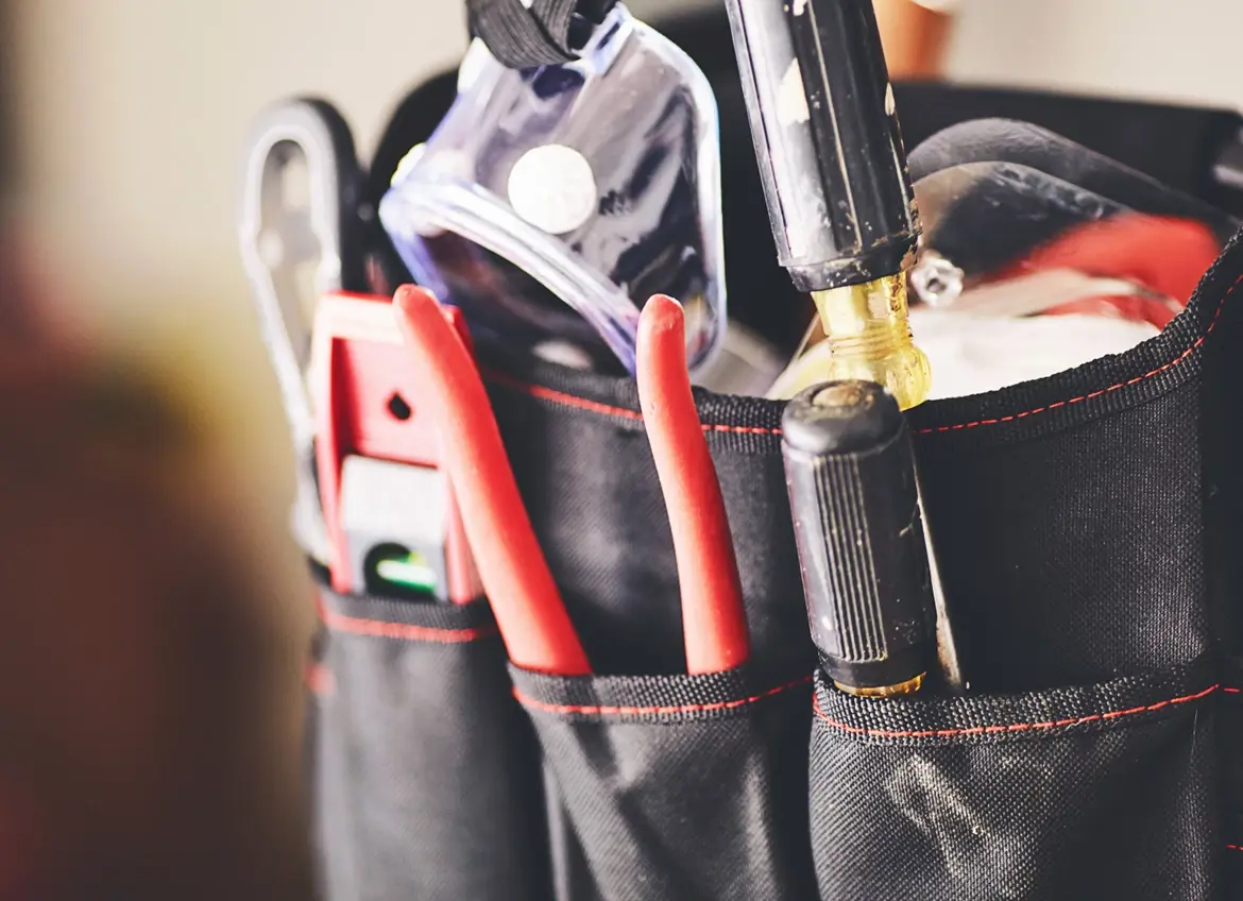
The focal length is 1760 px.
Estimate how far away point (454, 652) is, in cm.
48.7
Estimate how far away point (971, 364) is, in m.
0.468
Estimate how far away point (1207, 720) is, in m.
0.421
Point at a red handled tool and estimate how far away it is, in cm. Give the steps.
Position in the image: (490, 491)
Edges: (411, 286), (557, 674)
Size in pixels = √((557 − 411)² + (674 − 286)²) = 415 px
True size ≈ 10.5 cm
Distance = focal length × true size ÷ size in pixels = 1760 × 10.5 ÷ 415 = 44.5 cm
